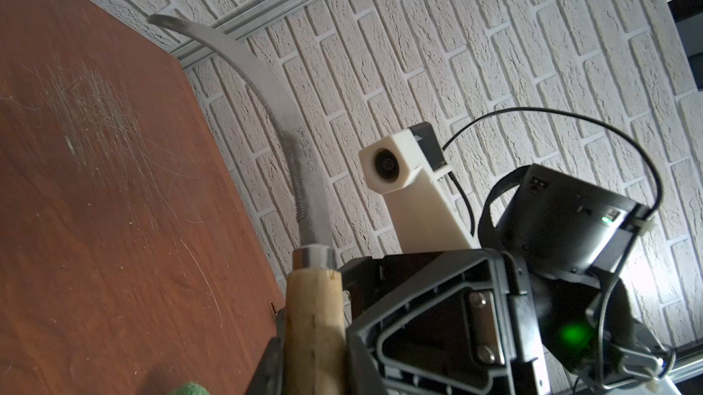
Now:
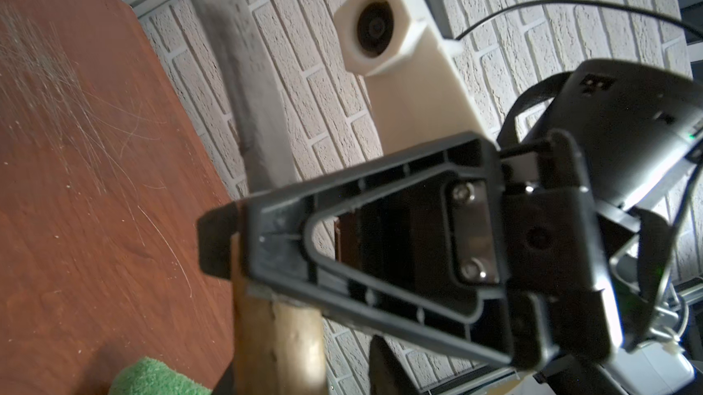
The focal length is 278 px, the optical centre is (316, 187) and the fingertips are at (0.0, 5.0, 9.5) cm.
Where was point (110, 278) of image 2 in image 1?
[159, 306]
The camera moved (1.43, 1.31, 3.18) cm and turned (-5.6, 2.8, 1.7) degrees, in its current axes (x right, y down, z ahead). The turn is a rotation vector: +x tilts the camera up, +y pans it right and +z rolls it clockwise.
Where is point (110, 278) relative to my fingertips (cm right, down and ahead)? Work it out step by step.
Match in image 1: (159, 306)
Lens distortion: small
Corrected for the turn = (159, 306) rotated by (5.6, -2.8, -1.7) degrees = (150, 283)
Shift in x = 150 − 110 = 40 px
Pixels from centre = 150 − 316 = -166 px
Depth = (focal length × move right − pixels from centre × move ahead) ÷ shift = (278 × 1.43 − (-166) × 3.18) ÷ 40 = (397.54 − (-527.88)) ÷ 40 = 925.42 ÷ 40 = 23.1 cm
Right of the camera ≈ -17.2 cm
Down from the camera ≈ 7.1 cm
From the fingertips = (right, down, depth) − fingertips = (-17.2, 7.1, 23.1) − (0.0, 5.0, 9.5) = (-17.2, 2.1, 13.6) cm
Would closing now pinch that exact spot? no
